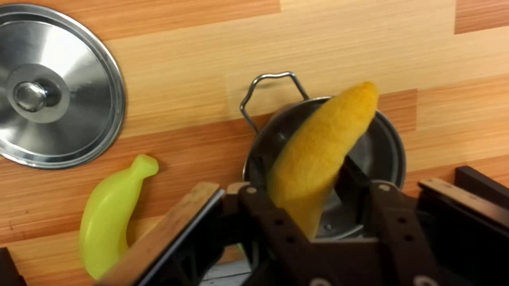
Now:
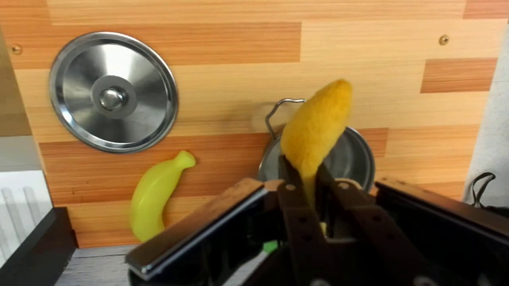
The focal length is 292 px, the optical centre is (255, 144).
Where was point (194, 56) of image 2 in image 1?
[135, 23]
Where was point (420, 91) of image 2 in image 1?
[455, 31]
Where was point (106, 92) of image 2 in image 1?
[24, 87]
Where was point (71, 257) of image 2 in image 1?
out of view
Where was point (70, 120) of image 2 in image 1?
out of view
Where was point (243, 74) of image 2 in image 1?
[206, 40]
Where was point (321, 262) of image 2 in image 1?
on the gripper
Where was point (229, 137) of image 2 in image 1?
[202, 129]
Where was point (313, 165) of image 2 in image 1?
moved
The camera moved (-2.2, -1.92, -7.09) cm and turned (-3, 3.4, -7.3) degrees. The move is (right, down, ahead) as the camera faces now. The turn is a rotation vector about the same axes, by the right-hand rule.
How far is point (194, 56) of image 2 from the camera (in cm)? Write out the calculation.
In image 1: (135, 23)
Lens distortion: small
Corrected for the turn = (135, 23) rotated by (3, -3.4, 7.3) degrees = (129, -15)
Disparity in y = -15 - 56 = -71 px
Pixels from centre = -15 - 144 = -159 px
Depth = (focal length * move down - pixels from centre * move ahead) / disparity = (292 * (-1.92) - (-159) * (-7.09)) / (-71) = (-560.64 - 1127.31) / (-71) = -1687.95 / (-71) = 23.8 cm
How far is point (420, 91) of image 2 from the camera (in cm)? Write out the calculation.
In image 1: (455, 31)
Lens distortion: small
Corrected for the turn = (455, 31) rotated by (3, -3.4, 7.3) degrees = (447, 43)
Disparity in y = 43 - 91 = -48 px
Pixels from centre = 43 - 144 = -101 px
Depth = (focal length * move down - pixels from centre * move ahead) / disparity = (292 * (-1.92) - (-101) * (-7.09)) / (-48) = (-560.64 - 716.09) / (-48) = -1276.73 / (-48) = 26.6 cm
